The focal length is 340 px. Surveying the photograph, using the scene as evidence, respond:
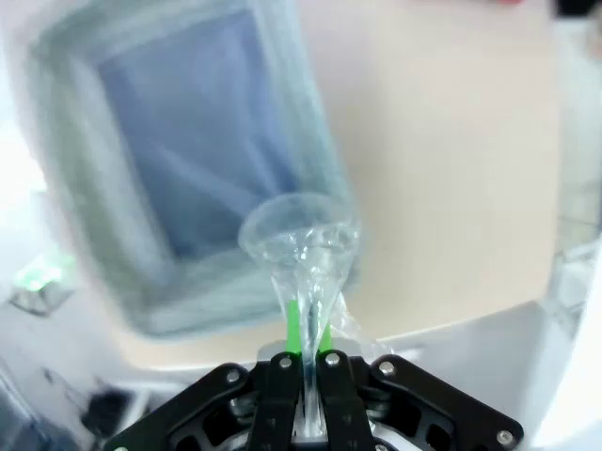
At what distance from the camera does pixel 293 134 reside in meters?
0.302

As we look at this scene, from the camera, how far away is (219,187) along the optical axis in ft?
1.059

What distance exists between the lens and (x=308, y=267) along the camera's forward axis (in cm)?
14.3

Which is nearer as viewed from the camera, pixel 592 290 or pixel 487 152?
pixel 487 152

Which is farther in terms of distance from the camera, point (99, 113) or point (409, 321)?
point (409, 321)

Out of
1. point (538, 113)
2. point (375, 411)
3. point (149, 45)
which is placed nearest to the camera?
point (375, 411)

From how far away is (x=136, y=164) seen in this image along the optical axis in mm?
313

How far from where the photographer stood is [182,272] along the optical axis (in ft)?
1.159

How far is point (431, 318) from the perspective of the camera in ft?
1.284

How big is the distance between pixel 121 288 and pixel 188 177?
0.124 meters

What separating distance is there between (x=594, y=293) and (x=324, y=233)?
0.523 meters

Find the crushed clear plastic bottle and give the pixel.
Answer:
[301,246]

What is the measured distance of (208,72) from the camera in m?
0.279

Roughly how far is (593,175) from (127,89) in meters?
0.607

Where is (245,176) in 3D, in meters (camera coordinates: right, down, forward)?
(-0.051, -0.054, 0.318)

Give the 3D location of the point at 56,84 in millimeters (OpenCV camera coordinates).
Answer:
(-210, -130, 224)

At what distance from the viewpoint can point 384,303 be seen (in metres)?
0.383

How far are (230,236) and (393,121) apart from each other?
0.194 meters
